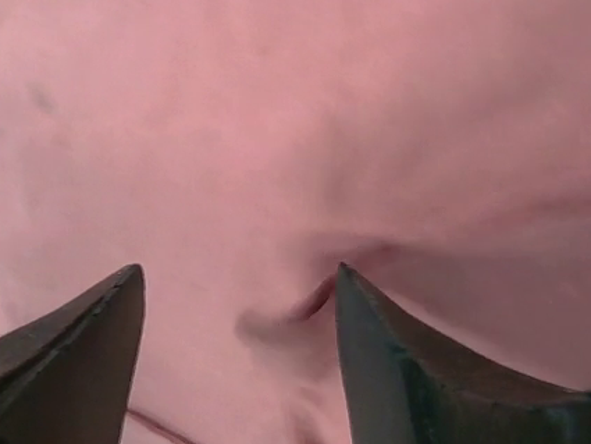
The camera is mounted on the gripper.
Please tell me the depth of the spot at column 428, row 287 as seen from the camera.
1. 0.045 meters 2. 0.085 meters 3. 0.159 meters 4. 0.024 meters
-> 3. 0.159 meters
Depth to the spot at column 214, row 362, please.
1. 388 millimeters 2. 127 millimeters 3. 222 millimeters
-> 3. 222 millimeters
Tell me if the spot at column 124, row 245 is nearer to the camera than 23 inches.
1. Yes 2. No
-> 1. Yes
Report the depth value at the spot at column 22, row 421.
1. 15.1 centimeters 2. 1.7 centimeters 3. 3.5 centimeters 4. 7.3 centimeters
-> 4. 7.3 centimeters
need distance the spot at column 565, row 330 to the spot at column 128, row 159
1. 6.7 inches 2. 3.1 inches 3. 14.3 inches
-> 1. 6.7 inches
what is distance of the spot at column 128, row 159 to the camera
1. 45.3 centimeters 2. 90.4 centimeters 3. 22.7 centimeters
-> 3. 22.7 centimeters
